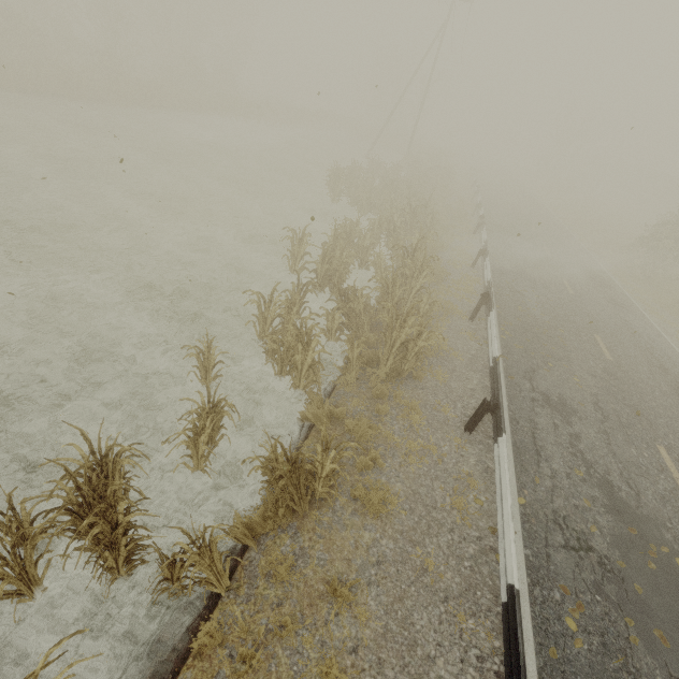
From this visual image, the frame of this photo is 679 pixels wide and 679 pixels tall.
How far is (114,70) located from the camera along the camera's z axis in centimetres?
2764

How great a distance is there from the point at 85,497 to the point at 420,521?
4.56 meters

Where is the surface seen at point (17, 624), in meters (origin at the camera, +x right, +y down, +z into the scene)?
(-3.62, 3.20, 3.85)

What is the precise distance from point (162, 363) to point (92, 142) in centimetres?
1758

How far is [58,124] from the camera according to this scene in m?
18.9

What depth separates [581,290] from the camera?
608 inches

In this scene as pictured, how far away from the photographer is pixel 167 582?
4.47 m

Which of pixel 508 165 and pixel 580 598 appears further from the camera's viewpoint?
pixel 508 165

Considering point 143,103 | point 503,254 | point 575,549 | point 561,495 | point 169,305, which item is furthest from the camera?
point 143,103

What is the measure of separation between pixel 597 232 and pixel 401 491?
108 feet

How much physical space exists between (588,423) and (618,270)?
17765 millimetres

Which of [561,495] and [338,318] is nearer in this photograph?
[561,495]

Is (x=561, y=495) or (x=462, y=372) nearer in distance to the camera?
(x=561, y=495)

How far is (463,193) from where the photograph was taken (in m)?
29.3

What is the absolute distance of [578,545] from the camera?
551cm

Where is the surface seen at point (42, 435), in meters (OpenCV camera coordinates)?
(-4.83, 1.56, 5.58)

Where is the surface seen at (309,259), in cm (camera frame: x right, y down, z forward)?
(-116, -313, 1344)

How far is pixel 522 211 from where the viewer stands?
2776cm

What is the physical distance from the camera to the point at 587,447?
7.34 meters

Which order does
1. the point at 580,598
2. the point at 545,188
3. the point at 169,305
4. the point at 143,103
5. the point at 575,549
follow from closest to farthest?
1. the point at 580,598
2. the point at 575,549
3. the point at 169,305
4. the point at 143,103
5. the point at 545,188

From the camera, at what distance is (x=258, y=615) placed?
404 centimetres

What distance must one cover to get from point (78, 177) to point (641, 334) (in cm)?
2320
